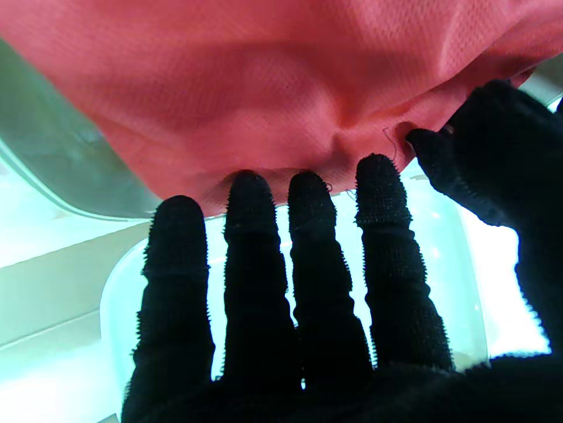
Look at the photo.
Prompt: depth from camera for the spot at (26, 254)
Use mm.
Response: 296

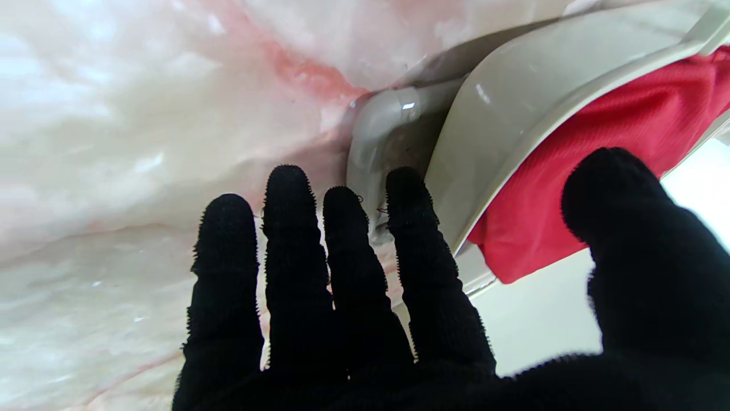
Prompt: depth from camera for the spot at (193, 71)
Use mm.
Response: 106

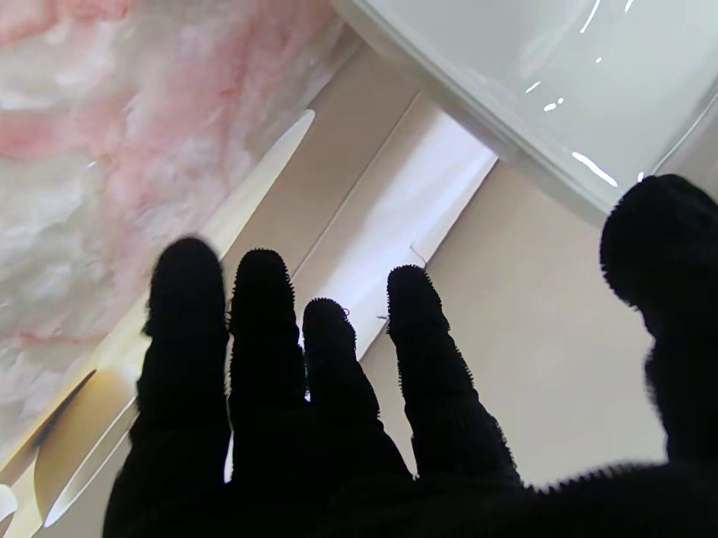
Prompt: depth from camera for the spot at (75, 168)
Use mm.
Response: 223

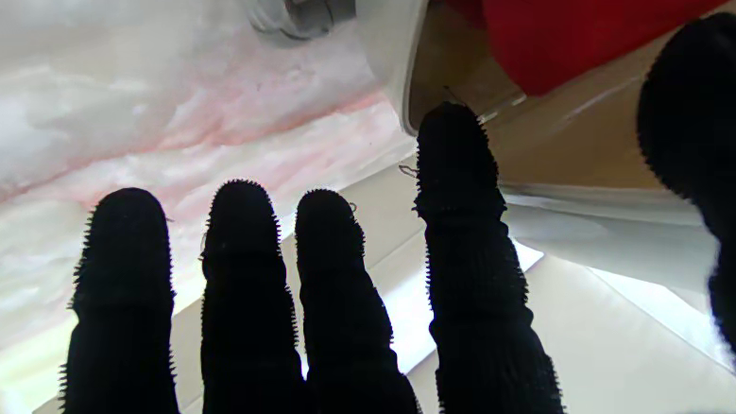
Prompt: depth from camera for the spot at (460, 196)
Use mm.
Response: 111

